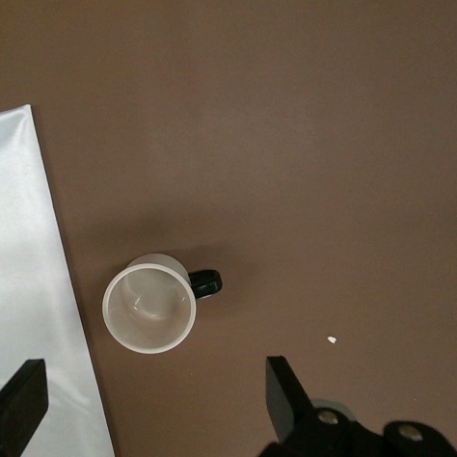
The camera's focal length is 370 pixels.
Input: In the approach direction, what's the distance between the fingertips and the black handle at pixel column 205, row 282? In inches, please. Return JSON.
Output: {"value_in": 9.2}
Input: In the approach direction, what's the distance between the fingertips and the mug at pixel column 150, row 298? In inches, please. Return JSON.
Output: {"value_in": 11.7}
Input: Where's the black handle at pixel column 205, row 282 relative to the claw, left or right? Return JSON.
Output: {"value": "right"}
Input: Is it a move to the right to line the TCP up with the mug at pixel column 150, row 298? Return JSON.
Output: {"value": false}
